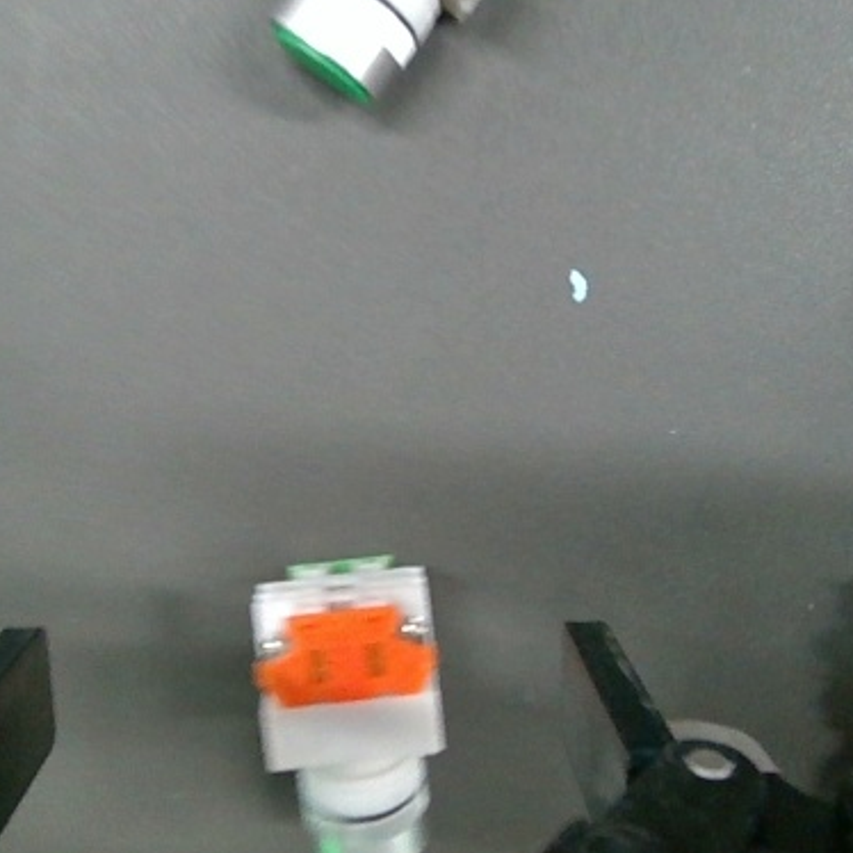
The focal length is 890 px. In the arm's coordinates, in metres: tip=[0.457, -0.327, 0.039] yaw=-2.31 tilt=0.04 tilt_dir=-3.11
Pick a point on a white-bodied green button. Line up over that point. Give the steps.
White-bodied green button: at (347, 717)
Spot straight below the gripper: (312, 643)
Gap right in the image ≈ 0.007 m
Gap up in the image ≈ -0.017 m
Image right, in the arm's axes = (cos(yaw), sin(yaw)) = (cos(-2.31), sin(-2.31)) = (-0.674, -0.739)
Image up, in the arm's axes = (-sin(yaw), cos(yaw)) = (0.739, -0.674)
Move = gap right · image right + gap up · image up = 0.007 · (-0.674, -0.739) + (-0.017) · (0.739, -0.674) = (-0.017, 0.006) m
Goal = tip + move = (0.457, -0.327) + (-0.017, 0.006) = (0.440, -0.321) m
Length of the move = √((-0.017)² + 0.006²) = 0.018 m
Lined up before moving (within 0.02 m)? 0.018 < 0.02, so yes
